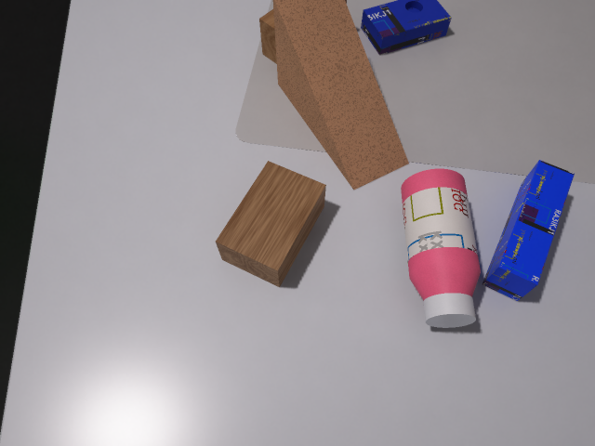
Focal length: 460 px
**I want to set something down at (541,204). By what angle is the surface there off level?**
roughly 0°

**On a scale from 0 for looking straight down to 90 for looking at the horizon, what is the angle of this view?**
roughly 28°

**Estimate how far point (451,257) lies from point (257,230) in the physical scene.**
roughly 12.5 centimeters

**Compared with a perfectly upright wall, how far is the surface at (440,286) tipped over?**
roughly 51°

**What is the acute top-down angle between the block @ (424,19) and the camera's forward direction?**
roughly 69°

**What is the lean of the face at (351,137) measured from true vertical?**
roughly 56°

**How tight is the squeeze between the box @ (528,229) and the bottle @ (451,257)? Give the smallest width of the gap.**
roughly 1.0 centimeters

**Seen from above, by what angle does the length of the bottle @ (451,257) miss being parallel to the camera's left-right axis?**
roughly 89°

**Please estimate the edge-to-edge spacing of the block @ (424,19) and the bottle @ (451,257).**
roughly 15.7 centimeters

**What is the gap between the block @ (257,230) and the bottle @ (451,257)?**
roughly 5.5 centimeters

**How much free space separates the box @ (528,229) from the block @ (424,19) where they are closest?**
roughly 16.8 centimeters

